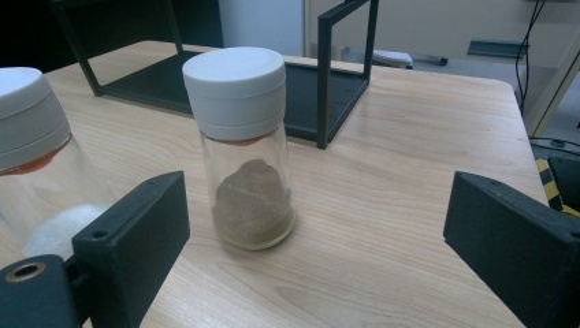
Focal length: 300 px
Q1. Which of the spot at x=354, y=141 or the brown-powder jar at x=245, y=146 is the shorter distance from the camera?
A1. The closer one is the brown-powder jar at x=245, y=146.

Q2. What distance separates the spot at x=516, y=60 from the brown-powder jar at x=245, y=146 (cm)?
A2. Around 152.0 cm.

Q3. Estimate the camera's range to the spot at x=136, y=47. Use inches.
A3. Estimated at 30.2 in.

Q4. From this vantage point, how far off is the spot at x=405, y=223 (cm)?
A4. Looks like 24.2 cm.

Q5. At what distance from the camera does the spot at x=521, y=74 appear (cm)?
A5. 131.8 cm from the camera.

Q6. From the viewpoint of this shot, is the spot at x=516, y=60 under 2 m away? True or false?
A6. true

